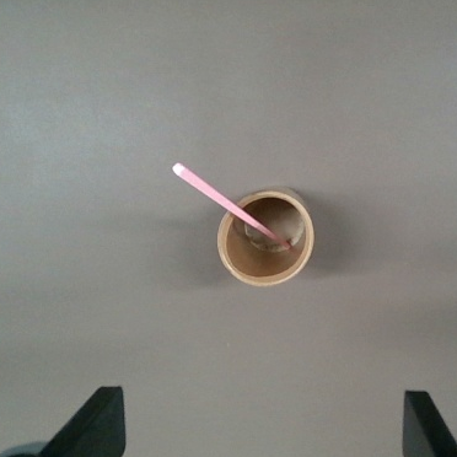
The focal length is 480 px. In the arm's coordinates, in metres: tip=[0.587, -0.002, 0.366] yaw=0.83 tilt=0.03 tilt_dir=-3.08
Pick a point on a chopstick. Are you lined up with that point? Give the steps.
Chopstick: pixel (226, 202)
Going straight down, the gripper lands at: (289, 268)
Offset right in the picture ~ -0.048 m
Offset up in the picture ~ 0.059 m
Picture right, in the arm's axes = (cos(yaw), sin(yaw)) = (cos(0.83), sin(0.83)) = (0.675, 0.738)
Picture up, in the arm's axes = (-sin(yaw), cos(yaw)) = (-0.738, 0.675)
Move = offset right * picture right + offset up * picture up = -0.048 * (0.675, 0.738) + 0.059 * (-0.738, 0.675) = (-0.076, 0.004) m
Target = tip + move = (0.587, -0.002) + (-0.076, 0.004) = (0.511, 0.002) m
Distance to move = sqrt((-0.076)**2 + 0.004**2) = 0.076 m
Lined up (within 0.02 m)? 0.076 >= 0.02, so no
